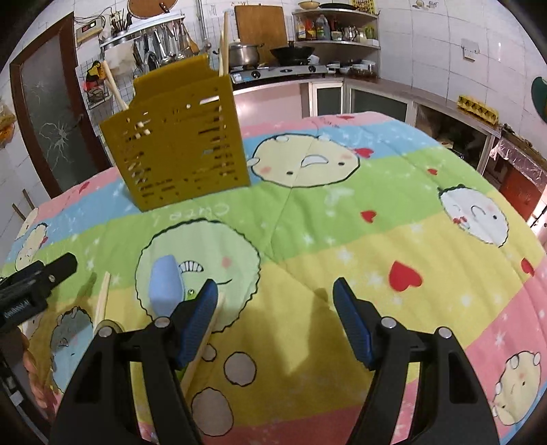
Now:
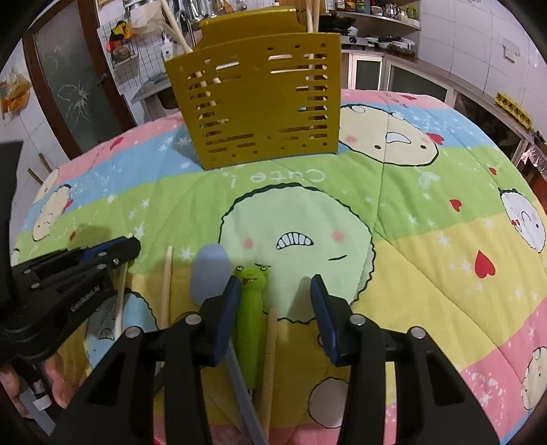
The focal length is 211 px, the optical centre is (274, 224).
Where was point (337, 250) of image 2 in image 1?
[224, 275]
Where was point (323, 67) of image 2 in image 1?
[219, 110]
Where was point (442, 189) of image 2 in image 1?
[354, 203]
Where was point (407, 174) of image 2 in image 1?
[312, 194]
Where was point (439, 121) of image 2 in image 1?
[374, 134]
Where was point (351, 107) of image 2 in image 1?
[276, 138]
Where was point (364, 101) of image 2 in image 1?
[293, 129]
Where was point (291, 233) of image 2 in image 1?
[187, 262]
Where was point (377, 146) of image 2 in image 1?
[289, 172]
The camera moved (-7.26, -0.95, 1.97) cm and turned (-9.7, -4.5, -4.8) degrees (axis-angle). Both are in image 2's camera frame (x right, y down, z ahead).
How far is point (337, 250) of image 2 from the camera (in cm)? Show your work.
Match in image 1: (224, 275)
Lens distortion: small
With the camera's turn undone = (224, 275) rotated by (9.7, 4.5, 4.8) degrees = (240, 234)
Disparity in x = 240 - 337 = -97 px
Pixels from centre = 240 - 274 = -34 px
Depth = (focal length * move right - pixels from centre * move ahead) / disparity = (211 * (-7.26) - (-34) * 1.97) / (-97) = (-1531.86 - (-66.98)) / (-97) = -1464.88 / (-97) = 15.1 cm
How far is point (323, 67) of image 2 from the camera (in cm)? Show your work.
Match in image 1: (219, 110)
Lens distortion: too large to triangulate
Depth ≈ 14.1 cm
